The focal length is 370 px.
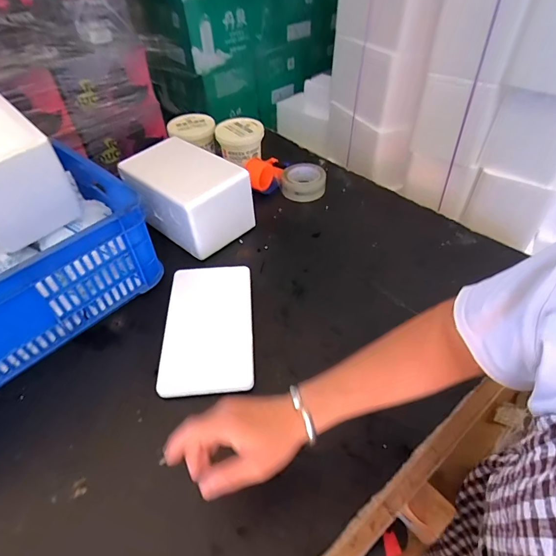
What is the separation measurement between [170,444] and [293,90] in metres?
1.431

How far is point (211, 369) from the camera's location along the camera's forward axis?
57.7 centimetres

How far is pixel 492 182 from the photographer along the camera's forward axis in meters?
0.839

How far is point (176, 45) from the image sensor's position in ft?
3.946

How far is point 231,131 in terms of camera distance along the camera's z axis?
88.3cm

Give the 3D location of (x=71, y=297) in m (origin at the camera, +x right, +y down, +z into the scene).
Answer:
(-0.336, 0.031, 0.597)

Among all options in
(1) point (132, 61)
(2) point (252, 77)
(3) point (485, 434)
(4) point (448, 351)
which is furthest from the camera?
(2) point (252, 77)

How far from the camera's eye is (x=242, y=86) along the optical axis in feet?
4.337

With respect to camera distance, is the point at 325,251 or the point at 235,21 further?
the point at 235,21

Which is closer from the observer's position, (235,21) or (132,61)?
(132,61)

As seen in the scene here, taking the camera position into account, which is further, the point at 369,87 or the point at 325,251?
the point at 369,87

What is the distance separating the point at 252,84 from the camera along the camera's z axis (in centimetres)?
134.4

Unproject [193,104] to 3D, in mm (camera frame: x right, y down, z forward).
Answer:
(-305, -621, 1316)

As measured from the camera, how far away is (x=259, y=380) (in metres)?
0.571

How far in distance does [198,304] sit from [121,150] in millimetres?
678

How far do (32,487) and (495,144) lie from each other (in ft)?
3.395

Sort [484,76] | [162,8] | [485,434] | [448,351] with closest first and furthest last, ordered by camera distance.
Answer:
[448,351]
[485,434]
[484,76]
[162,8]

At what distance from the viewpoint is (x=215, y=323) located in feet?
2.109

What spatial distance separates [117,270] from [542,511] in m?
0.626

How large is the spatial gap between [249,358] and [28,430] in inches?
13.30

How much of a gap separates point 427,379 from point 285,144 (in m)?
0.937

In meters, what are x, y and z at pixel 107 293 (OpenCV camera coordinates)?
(-0.301, 0.028, 0.649)

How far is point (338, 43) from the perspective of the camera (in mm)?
1074
